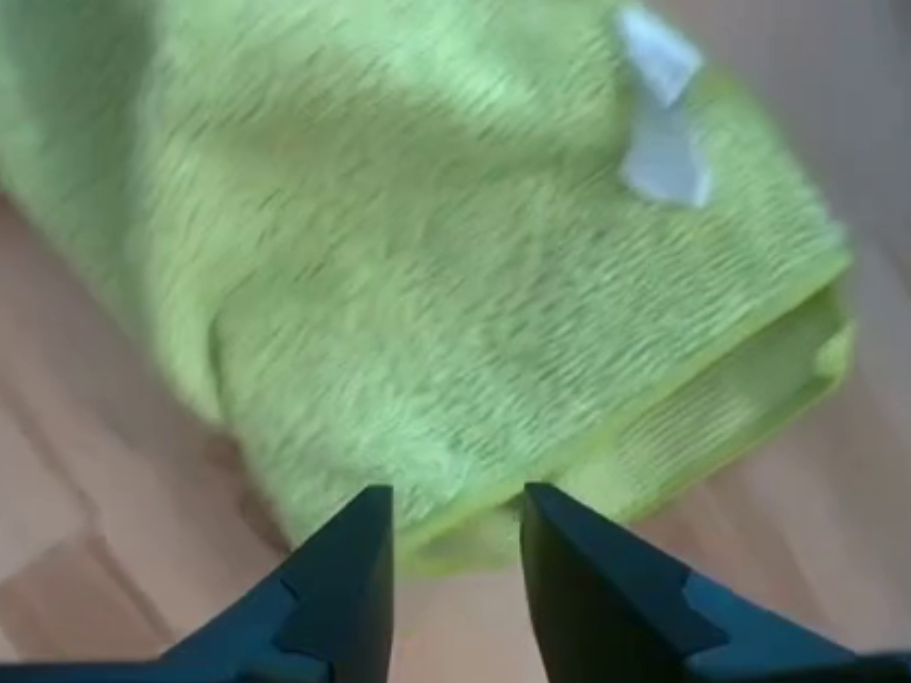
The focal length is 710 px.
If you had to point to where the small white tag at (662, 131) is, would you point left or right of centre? right
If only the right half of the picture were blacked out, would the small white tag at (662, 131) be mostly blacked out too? yes
